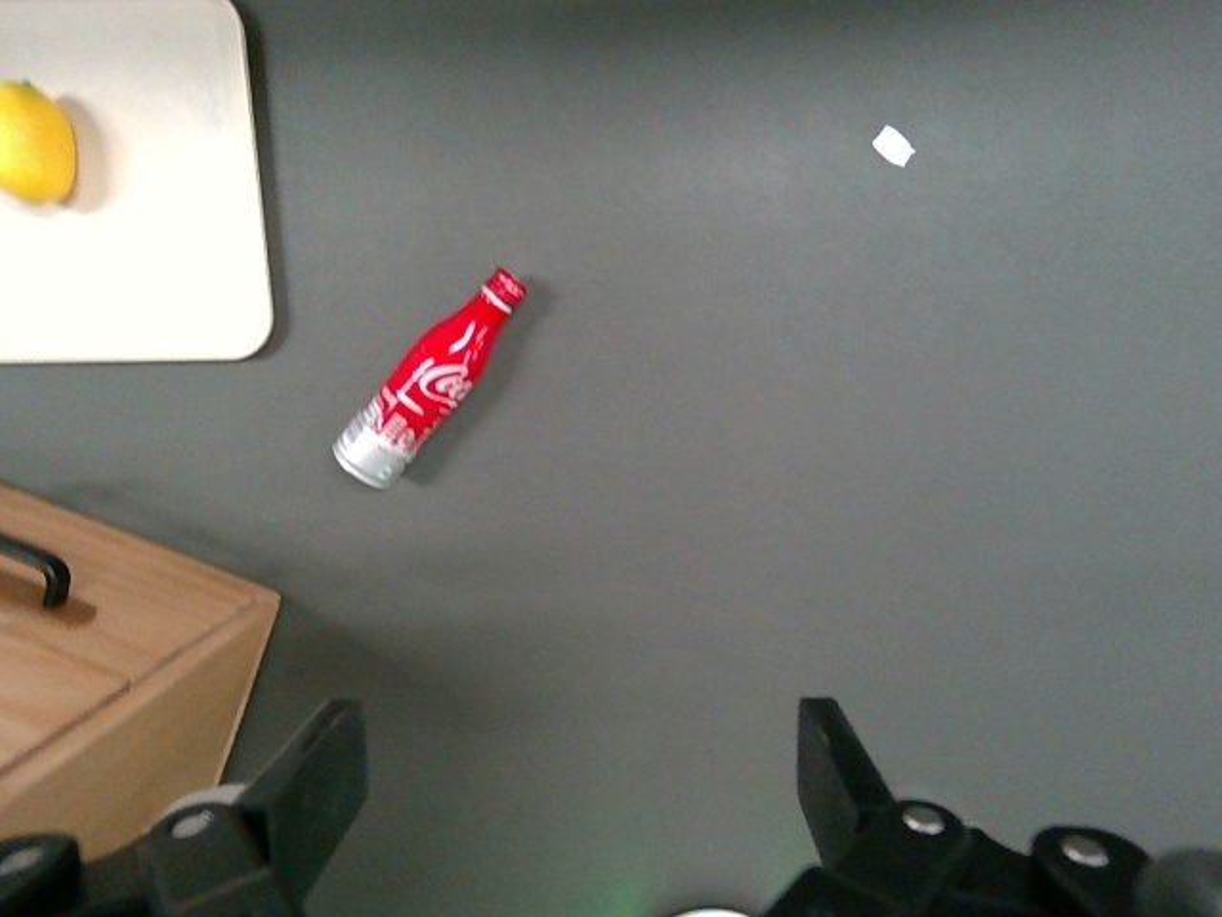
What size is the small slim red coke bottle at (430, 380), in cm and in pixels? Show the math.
True size ≈ 18.8 cm
Opposite edges: (353, 476), (514, 277)
Apparent size = √((514 − 353)² + (476 − 277)²) = 256 px
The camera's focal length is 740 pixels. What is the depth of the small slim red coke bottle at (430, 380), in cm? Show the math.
Depth = focal length × true size / apparent size = 740 × 18.8 / 256 = 54.3 cm
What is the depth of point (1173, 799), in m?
0.637
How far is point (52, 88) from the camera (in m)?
0.543
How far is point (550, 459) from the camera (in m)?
0.589
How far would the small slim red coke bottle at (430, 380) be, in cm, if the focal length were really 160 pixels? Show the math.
Depth = focal length × true size / apparent size = 160 × 18.8 / 256 = 11.8 cm
